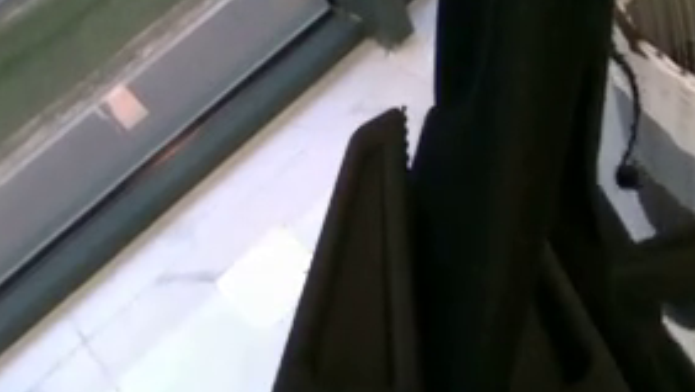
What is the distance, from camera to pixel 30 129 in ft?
4.612

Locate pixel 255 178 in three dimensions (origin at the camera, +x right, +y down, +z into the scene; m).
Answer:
(-0.178, -0.033, 1.543)

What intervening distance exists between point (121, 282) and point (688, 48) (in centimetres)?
105.9

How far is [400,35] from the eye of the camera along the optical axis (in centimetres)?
164.6

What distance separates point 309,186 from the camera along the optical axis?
149.6 centimetres

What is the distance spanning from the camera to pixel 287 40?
5.509ft

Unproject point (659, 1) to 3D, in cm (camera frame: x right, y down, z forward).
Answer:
(46.4, -29.0, 118.2)

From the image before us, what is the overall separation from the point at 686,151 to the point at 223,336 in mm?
790

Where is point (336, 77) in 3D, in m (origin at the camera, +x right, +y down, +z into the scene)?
(-0.023, -0.242, 1.638)

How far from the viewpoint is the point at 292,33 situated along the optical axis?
5.515 ft

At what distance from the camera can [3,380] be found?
1.430 meters

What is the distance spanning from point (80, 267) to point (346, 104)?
1.945 ft

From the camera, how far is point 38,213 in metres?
1.494

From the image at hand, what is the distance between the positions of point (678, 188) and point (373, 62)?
74.0 cm

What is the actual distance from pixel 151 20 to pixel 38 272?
51.0 centimetres

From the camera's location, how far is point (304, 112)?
160.6 cm

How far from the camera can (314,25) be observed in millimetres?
1680
